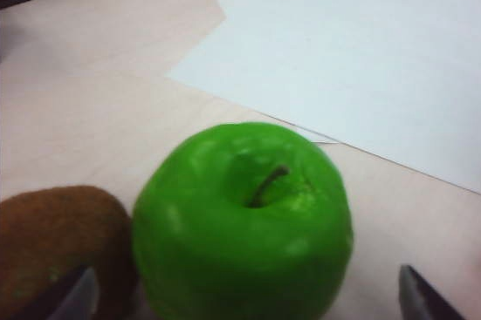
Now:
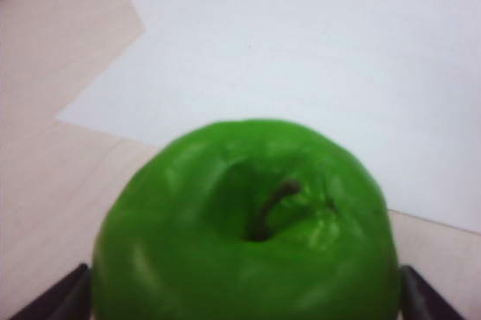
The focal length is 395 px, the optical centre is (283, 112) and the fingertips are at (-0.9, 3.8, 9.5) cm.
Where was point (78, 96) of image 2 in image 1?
[179, 62]
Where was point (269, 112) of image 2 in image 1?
[321, 91]
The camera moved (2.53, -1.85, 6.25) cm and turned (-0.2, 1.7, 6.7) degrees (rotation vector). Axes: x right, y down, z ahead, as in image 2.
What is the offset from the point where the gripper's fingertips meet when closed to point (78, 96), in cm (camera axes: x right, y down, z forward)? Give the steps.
In image 1: (179, 62)
Lens distortion: small
With the camera's turn undone = (179, 62) rotated by (0.2, -1.7, -6.7) degrees = (161, 73)
Parallax in x = 161 - 78 = 83 px
Pixels from centre = 161 - 283 = -122 px
Depth = (focal length × move right - pixels from centre × move ahead) / parallax = (395 × 2.53 - (-122) × 6.25) / 83 = (999.35 - (-762.5)) / 83 = 1761.85 / 83 = 21.2 cm
Right of the camera = (x - centre x) × depth / focal length = (78 - 283) × 21.2 / 395 = -11.0 cm
Down from the camera = (y - centre y) × depth / focal length = (96 - 112) × 21.2 / 395 = -0.9 cm
Offset = (right, down, depth) - fingertips = (-11.0, -0.9, 21.2) - (-0.9, 3.8, 9.5) = (-10.1, -4.7, 11.7) cm
Between the fingers? no
